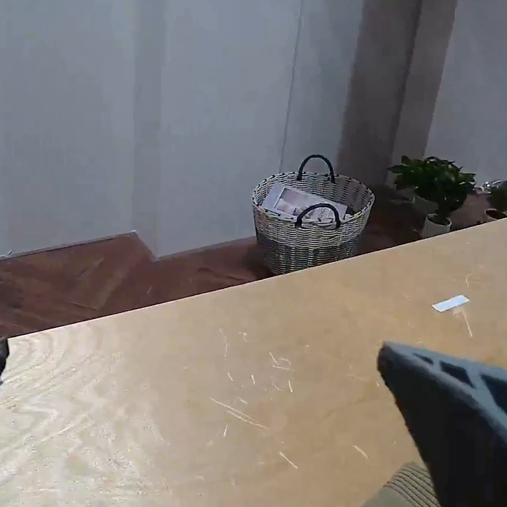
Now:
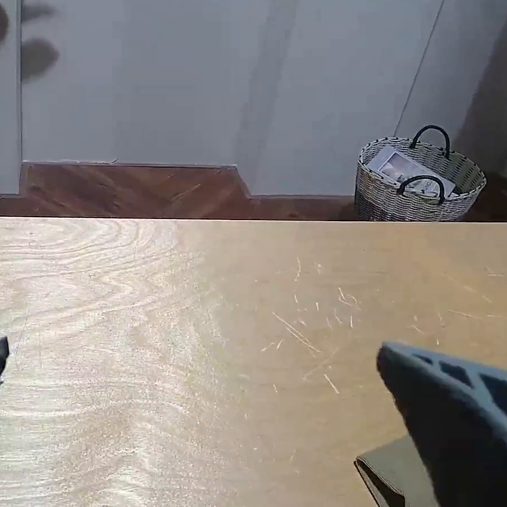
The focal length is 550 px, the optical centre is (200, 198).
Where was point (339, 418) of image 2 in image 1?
[306, 495]
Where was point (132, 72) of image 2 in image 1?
[11, 159]
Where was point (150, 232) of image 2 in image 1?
[65, 341]
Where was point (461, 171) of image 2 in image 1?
[349, 192]
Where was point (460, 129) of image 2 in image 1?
[338, 151]
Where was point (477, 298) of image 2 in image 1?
[402, 328]
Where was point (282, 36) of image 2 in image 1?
[155, 98]
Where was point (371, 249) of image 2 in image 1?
[290, 304]
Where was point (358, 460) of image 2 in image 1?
out of view
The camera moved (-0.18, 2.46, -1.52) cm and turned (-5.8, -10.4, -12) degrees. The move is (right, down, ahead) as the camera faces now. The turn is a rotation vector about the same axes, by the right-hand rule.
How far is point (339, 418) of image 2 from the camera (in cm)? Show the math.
Same point in image 1: (306, 495)
Lens distortion: too large to triangulate
Depth by eye ≈ 35.0 cm
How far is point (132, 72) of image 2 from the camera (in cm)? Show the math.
Same point in image 1: (11, 159)
Lens distortion: small
Corrected for the turn = (11, 159) rotated by (5.8, 10.4, 12) degrees = (132, 78)
Parallax in y = 78 - 72 = 6 px, too small to triangulate
Depth by eye ≈ 184.4 cm
